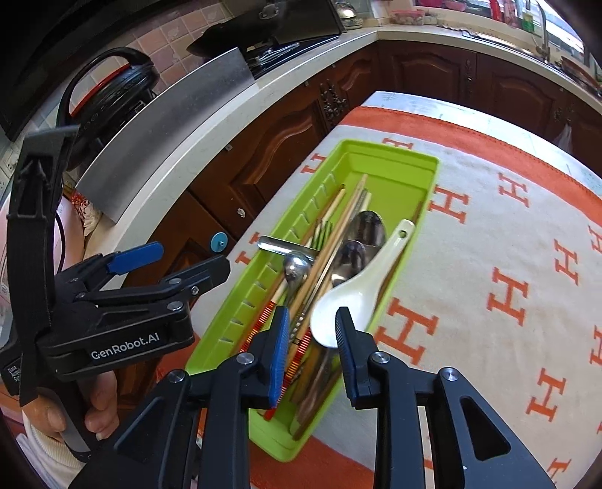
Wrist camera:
<question>Say which is more distant from the camera: the surface at (247, 178) or the surface at (283, 418). Tell me briefly.</question>
<answer>The surface at (247, 178) is the farther one.</answer>
<question>Okay, the surface at (393, 377) versus the surface at (210, 137): which one's closer to the camera? Tell me briefly.</question>
<answer>The surface at (393, 377) is nearer the lens.</answer>
<question>Compare the surface at (478, 177) with the surface at (293, 170): which one is closer to the camera? Tell me briefly.</question>
<answer>the surface at (478, 177)</answer>
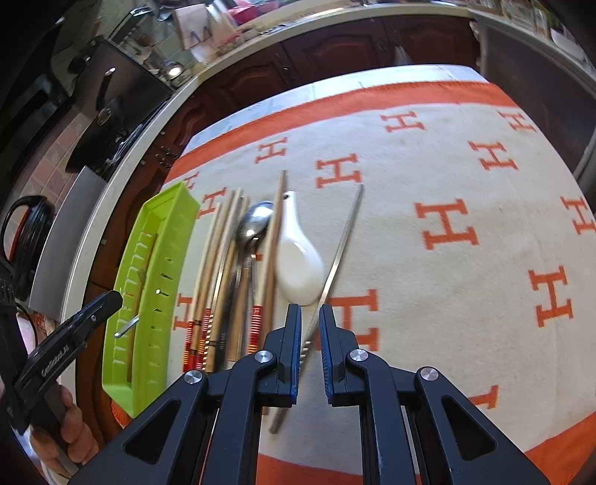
<question>Say which is more distant from the camera: the surface at (188, 152) or the surface at (479, 147). Tell me briefly.</question>
<answer>The surface at (188, 152) is the farther one.</answer>
<question>Okay, the surface at (304, 221) versus the surface at (271, 124): which one's closer to the camera? Tell me briefly.</question>
<answer>The surface at (304, 221) is nearer the lens.</answer>
<question>Compare the surface at (349, 286) with the surface at (182, 260): which one is closer to the camera? Tell me briefly.</question>
<answer>the surface at (349, 286)</answer>
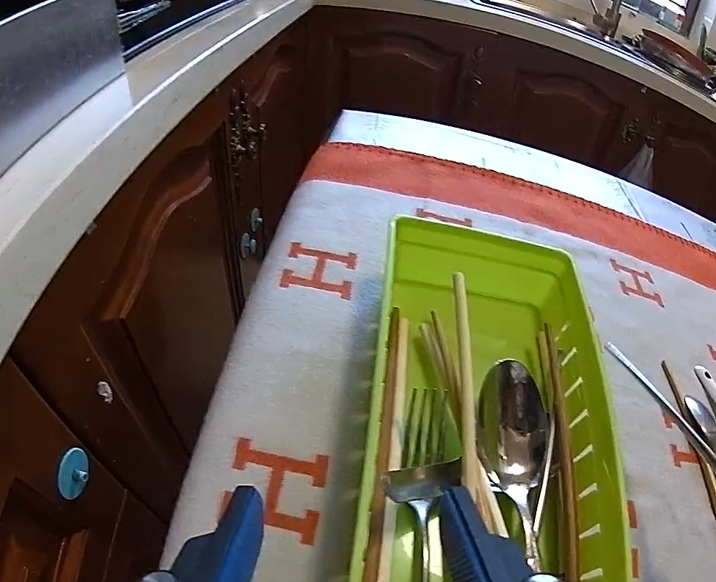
<question>Say which is more distant from the camera: the surface at (618, 399) or the surface at (66, 249). Tell me briefly.</question>
<answer>The surface at (618, 399) is the farther one.</answer>
<question>Okay, the surface at (628, 346) versus the surface at (352, 191): which one's closer to the camera? Tell me briefly.</question>
<answer>The surface at (628, 346) is nearer the lens.</answer>
<question>Compare the surface at (384, 19) with the surface at (632, 490): which one is closer to the camera? Tell me briefly.</question>
<answer>the surface at (632, 490)</answer>
